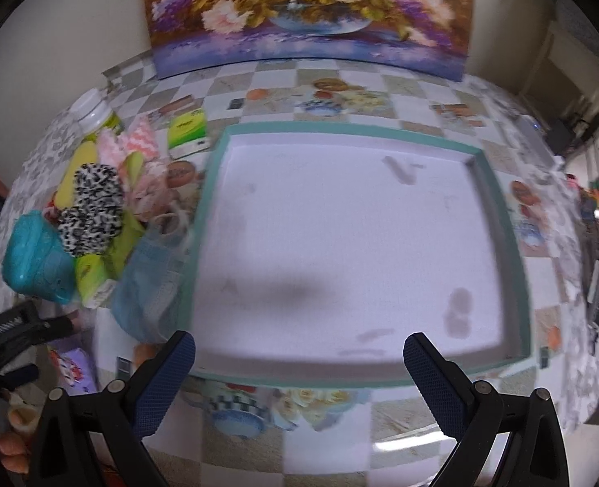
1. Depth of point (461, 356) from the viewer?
167 mm
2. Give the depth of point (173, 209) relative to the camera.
230 mm
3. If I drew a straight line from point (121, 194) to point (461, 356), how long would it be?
341 mm
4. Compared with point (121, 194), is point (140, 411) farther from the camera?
no
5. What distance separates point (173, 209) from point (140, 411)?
213 mm
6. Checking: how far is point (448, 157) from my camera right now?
248 mm
